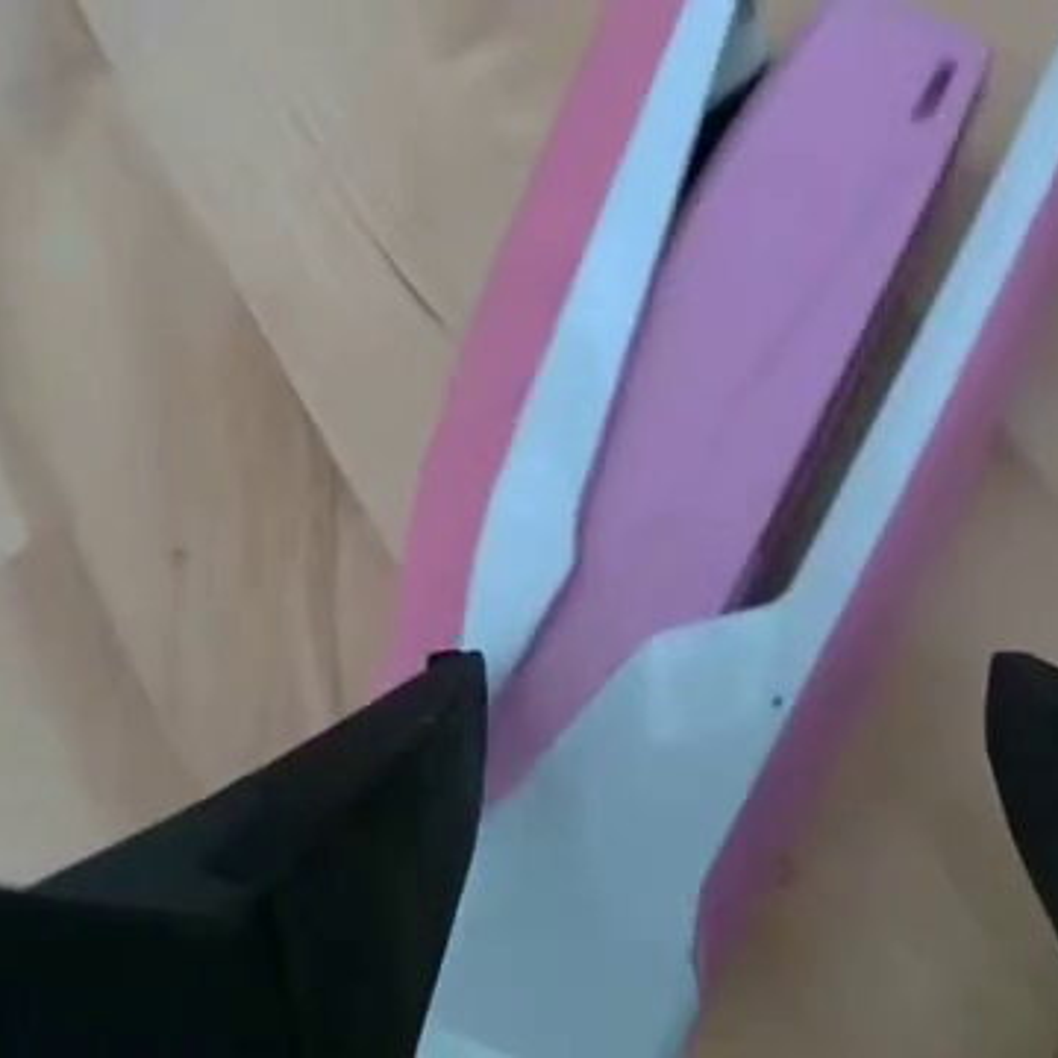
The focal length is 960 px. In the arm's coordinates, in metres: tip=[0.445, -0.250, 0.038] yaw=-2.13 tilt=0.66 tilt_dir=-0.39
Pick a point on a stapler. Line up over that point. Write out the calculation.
Stapler: pixel (668, 548)
Going straight down, the gripper lands at: (748, 704)
Offset right in the image ≈ -0.009 m
Offset up in the image ≈ 0.019 m
Image right, in the arm's axes = (cos(yaw), sin(yaw)) = (cos(-2.13), sin(-2.13)) = (-0.531, -0.848)
Image up, in the arm's axes = (-sin(yaw), cos(yaw)) = (0.848, -0.531)
Move = offset right × image right + offset up × image up = -0.009 × (-0.531, -0.848) + 0.019 × (0.848, -0.531) = (0.021, -0.002) m
New position = tip + move = (0.445, -0.250) + (0.021, -0.002) = (0.466, -0.252) m
Length of the move = √(0.021² + (-0.002)²) = 0.021 m
Lined up already (within 0.02 m)? 0.021 ≥ 0.02, so no
